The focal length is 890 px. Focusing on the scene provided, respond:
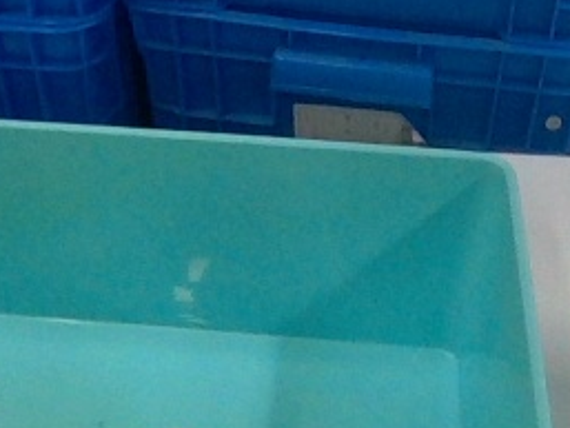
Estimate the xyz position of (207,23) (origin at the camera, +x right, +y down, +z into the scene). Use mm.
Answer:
(-50, -123, 598)

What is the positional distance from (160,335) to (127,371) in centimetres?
2.4

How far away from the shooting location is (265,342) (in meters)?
0.401

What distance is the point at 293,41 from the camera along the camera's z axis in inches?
23.05

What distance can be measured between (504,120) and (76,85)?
281 millimetres

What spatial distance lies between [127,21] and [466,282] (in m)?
0.356

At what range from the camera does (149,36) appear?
0.618 meters

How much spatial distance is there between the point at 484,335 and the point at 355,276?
69 mm

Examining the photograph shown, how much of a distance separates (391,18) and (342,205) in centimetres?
23.5

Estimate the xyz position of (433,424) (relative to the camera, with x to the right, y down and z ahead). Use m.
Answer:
(0.062, 0.088, 0.363)

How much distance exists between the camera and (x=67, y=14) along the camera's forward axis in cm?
58.3

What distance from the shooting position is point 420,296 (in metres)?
0.381

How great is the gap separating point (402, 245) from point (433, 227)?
16 millimetres

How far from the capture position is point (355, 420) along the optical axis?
0.363 metres

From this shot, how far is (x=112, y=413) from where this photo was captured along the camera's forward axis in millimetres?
369

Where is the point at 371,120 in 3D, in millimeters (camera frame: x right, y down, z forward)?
(58, -61, 601)

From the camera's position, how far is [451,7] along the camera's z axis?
0.556 metres

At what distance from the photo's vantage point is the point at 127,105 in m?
0.649
